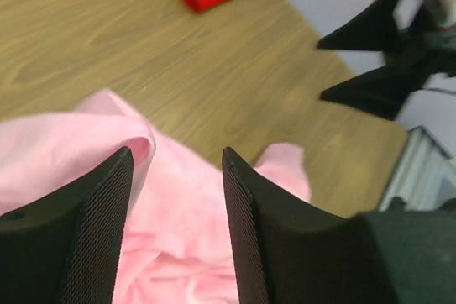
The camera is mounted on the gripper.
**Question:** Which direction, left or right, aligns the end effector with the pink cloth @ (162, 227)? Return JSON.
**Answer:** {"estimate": "left"}

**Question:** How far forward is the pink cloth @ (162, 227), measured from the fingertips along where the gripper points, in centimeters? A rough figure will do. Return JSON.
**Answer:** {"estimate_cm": 4}

